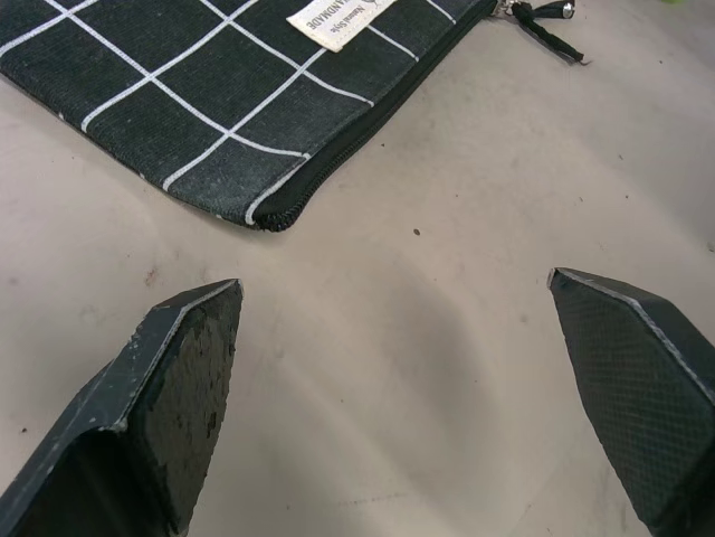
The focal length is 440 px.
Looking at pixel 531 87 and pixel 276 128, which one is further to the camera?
pixel 531 87

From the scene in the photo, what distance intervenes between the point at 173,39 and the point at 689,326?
0.508 ft

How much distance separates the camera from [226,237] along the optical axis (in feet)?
0.403

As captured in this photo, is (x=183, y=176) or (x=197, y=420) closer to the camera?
(x=197, y=420)

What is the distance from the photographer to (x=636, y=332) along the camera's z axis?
0.070 meters

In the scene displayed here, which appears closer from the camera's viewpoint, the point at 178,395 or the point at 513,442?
the point at 178,395

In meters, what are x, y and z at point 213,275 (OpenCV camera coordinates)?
(-0.038, 0.002, 0.117)

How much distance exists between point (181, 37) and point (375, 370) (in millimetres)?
121

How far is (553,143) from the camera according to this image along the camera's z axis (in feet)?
0.601

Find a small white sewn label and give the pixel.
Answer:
(337, 18)

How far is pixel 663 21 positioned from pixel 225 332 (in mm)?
315

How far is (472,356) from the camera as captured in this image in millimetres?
130

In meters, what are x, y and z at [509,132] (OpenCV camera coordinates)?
(0.063, -0.057, 0.181)

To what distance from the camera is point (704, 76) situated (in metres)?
0.241

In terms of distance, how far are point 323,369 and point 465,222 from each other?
0.239 feet

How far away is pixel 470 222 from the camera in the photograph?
15.3 cm

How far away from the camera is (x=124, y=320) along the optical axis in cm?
10.6

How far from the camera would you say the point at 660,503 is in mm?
63
